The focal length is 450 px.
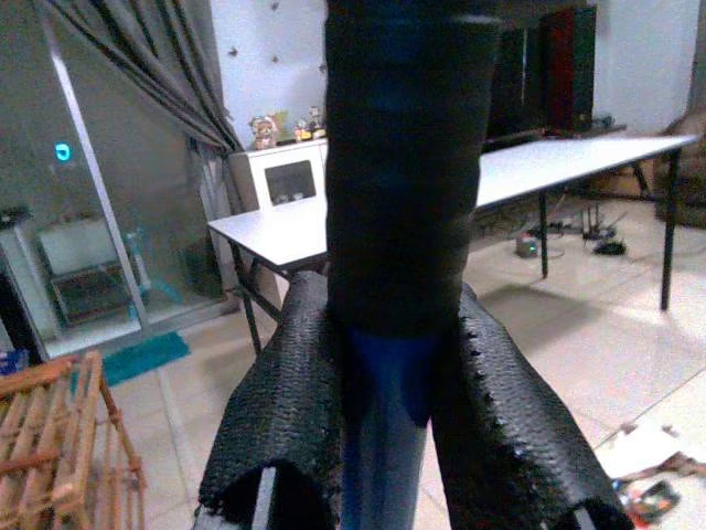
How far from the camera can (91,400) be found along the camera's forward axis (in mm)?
1006

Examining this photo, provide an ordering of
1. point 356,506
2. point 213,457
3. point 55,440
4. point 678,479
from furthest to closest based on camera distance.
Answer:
point 678,479
point 55,440
point 356,506
point 213,457

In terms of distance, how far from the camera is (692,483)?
1.065 meters

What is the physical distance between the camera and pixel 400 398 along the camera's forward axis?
0.078 metres

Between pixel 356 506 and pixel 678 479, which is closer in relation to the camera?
pixel 356 506

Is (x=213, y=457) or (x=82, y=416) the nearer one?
(x=213, y=457)

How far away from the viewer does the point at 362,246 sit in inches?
2.67

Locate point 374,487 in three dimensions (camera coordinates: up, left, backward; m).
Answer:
(-0.050, -0.005, -0.097)

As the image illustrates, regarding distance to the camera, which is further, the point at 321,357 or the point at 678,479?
the point at 678,479

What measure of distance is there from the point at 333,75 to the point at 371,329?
0.130 feet

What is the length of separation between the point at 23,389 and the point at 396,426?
1322 millimetres

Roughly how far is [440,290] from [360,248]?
0.048 ft

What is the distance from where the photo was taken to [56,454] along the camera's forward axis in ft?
2.601

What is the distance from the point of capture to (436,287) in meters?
0.070

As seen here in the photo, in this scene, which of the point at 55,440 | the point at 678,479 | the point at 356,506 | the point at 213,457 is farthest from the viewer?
the point at 678,479

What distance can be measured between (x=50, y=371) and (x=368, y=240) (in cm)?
130.6

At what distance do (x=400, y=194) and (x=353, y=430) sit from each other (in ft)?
0.174

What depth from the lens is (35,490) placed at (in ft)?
2.456

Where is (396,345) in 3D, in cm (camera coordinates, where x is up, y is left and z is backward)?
(-1.4, -0.7, -7.2)

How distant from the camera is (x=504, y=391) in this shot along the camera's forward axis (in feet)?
0.210

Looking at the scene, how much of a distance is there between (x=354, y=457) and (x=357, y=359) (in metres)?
0.031

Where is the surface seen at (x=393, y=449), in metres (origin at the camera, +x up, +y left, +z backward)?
(-0.039, -0.008, -0.089)

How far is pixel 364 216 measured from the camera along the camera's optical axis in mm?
65
